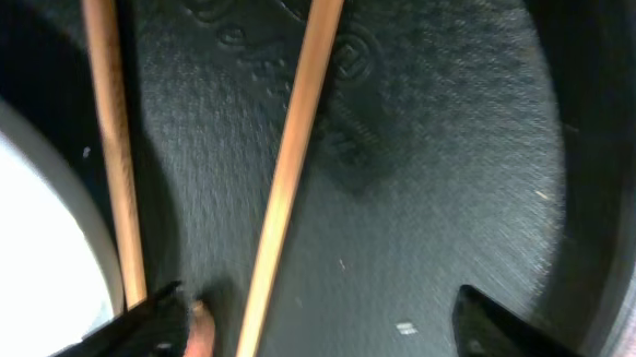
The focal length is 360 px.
Question: Can you tell me whether the surface at <224, 61> or the surface at <433, 270> is closer to the camera? Return JSON.
Answer: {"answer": "surface at <224, 61>"}

Question: Can you tell me whether the surface at <256, 309> or the surface at <125, 321> is closer to the camera? Return JSON.
Answer: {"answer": "surface at <125, 321>"}

Question: Guess how far the surface at <432, 204> is from the lens. [m] Roughly is fine. Return JSON.
Answer: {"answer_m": 0.12}

